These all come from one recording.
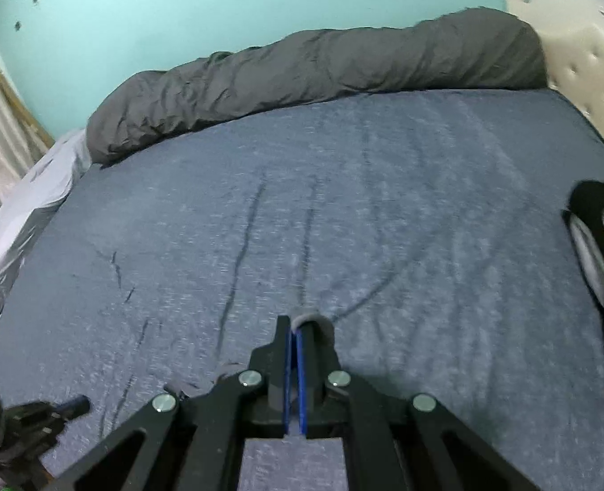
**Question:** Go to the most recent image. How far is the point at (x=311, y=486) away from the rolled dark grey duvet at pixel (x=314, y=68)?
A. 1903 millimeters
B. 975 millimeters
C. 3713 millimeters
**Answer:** B

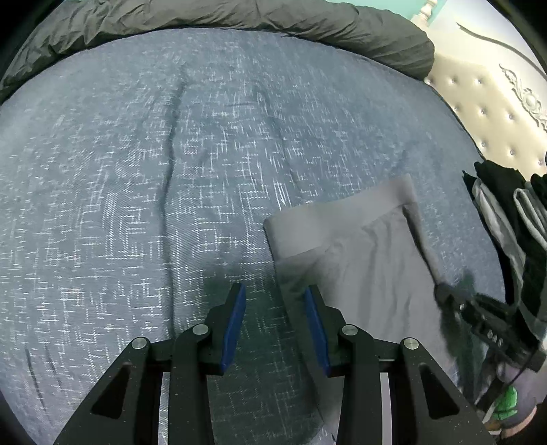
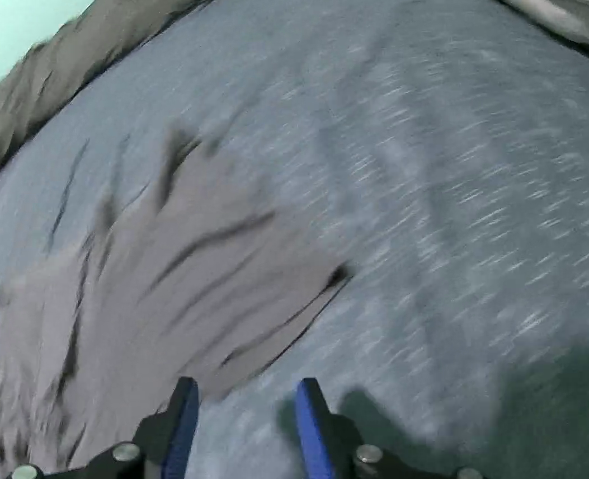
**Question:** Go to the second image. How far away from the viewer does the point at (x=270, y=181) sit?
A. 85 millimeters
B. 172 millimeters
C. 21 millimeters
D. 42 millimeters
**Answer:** B

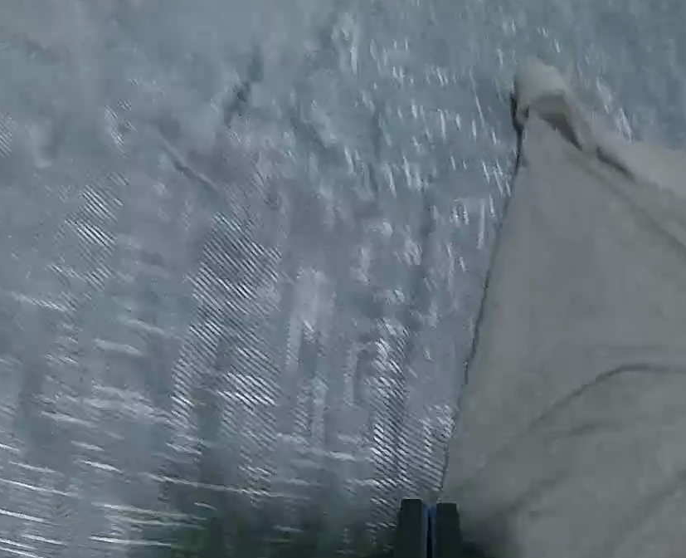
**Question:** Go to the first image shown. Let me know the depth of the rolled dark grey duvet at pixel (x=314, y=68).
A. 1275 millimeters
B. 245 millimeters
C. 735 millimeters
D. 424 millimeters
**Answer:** C

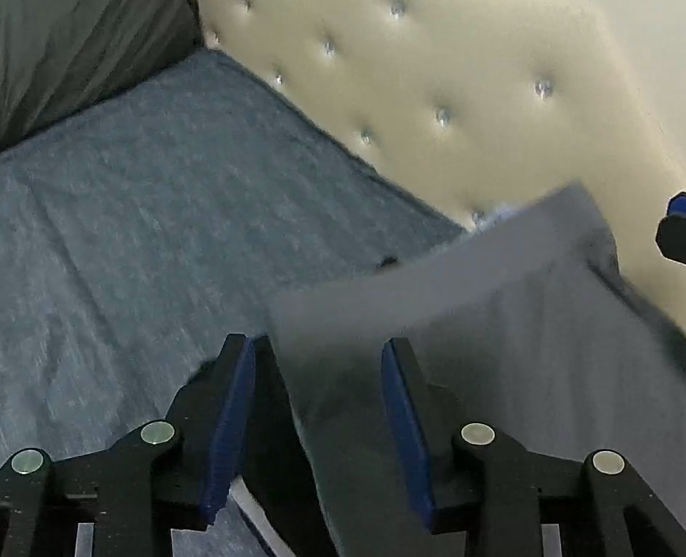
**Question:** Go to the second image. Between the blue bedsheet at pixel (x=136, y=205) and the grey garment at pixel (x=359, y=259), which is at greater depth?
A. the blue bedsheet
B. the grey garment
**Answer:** B

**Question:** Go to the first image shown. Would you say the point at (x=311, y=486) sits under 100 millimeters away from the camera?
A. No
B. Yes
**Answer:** A

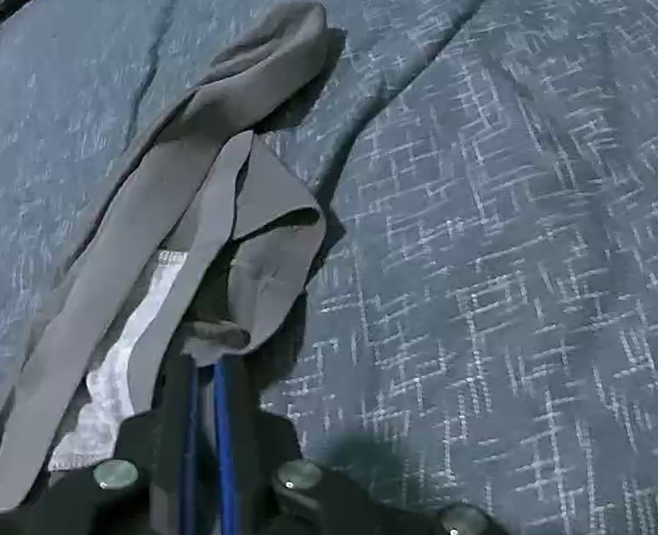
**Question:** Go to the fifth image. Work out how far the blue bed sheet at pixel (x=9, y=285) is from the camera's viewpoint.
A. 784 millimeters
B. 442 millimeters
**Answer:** B

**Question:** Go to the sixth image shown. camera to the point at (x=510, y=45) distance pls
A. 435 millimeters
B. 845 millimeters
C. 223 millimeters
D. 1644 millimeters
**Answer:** C

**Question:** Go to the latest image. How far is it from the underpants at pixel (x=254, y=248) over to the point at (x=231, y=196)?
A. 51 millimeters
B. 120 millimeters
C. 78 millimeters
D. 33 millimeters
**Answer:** D

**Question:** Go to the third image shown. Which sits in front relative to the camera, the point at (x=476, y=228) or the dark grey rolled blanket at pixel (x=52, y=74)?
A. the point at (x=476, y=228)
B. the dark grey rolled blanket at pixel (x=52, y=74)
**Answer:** A

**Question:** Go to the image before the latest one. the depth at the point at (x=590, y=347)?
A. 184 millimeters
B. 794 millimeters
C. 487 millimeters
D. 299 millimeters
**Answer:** A

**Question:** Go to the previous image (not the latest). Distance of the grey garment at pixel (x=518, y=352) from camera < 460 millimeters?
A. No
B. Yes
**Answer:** B

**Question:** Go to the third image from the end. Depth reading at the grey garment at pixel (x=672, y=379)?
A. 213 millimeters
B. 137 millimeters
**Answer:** B

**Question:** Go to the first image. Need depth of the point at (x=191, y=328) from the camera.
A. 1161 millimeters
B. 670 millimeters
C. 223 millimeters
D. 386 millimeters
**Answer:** D

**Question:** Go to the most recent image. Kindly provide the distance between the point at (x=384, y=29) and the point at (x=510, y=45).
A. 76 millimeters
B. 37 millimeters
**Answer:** A

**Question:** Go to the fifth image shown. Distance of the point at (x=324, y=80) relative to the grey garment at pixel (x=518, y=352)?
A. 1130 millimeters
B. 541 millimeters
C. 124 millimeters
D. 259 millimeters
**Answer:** B

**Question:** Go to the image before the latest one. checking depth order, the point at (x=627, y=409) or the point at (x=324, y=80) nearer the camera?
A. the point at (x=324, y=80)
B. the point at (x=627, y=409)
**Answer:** B

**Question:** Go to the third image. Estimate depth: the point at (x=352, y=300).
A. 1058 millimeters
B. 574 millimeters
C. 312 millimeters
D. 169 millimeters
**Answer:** D

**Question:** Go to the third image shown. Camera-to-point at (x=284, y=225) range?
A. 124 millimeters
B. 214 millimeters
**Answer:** B

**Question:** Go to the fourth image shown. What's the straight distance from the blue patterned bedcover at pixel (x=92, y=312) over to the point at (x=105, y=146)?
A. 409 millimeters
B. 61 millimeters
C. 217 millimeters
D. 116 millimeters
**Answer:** B

